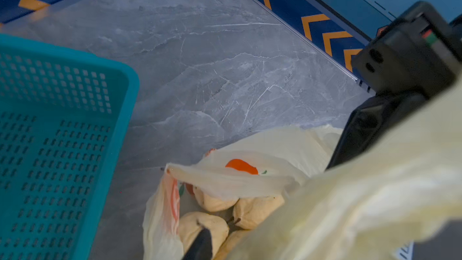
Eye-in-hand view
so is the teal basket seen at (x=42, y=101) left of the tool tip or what Yes.
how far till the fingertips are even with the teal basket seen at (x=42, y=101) 0.244 m.
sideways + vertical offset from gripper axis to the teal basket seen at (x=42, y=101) Left 0.325 m, then down 0.045 m.
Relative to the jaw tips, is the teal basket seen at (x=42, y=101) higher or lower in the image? Higher.
